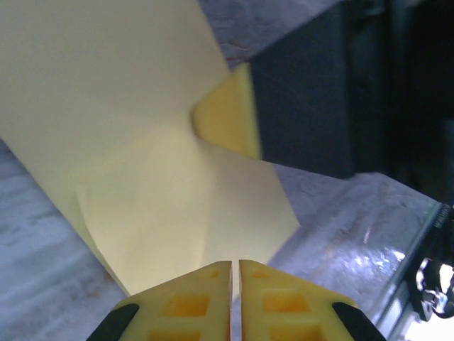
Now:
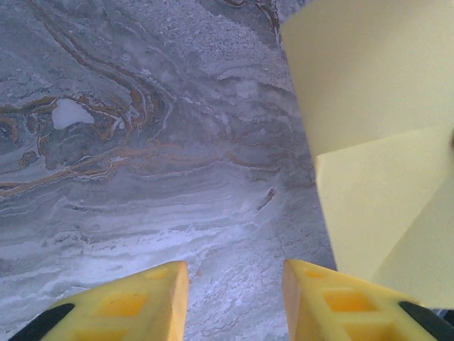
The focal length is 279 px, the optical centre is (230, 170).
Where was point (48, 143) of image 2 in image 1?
out of view
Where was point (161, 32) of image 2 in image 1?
out of view
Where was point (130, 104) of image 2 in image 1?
out of view
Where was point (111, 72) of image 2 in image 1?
out of view
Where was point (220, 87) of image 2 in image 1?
out of view
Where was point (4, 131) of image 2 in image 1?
out of view
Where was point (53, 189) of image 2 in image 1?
out of view
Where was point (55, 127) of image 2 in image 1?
out of view
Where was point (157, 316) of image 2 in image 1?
on the gripper
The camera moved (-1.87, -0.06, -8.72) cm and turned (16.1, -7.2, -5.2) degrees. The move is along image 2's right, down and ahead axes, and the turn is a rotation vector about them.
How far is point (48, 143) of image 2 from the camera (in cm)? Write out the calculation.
Same point in image 1: out of view, so can't triangulate
Depth ≈ 15.6 cm
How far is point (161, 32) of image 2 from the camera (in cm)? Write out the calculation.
Same point in image 1: out of view, so can't triangulate
Depth ≈ 20.2 cm
